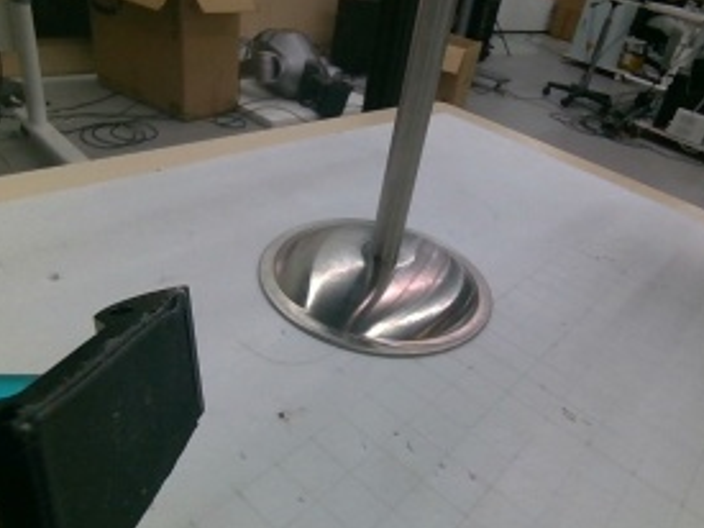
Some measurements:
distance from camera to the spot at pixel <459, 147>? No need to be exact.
~62 cm.

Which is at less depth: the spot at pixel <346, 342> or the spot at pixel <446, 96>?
The spot at pixel <346, 342>.

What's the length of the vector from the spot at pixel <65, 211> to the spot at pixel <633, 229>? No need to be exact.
~47 cm.

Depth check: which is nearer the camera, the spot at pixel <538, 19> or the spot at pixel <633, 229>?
The spot at pixel <633, 229>.

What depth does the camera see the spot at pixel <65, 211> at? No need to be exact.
~37 cm.

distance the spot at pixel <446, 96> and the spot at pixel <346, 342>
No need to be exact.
~269 cm.

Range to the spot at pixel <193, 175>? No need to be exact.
~45 cm.

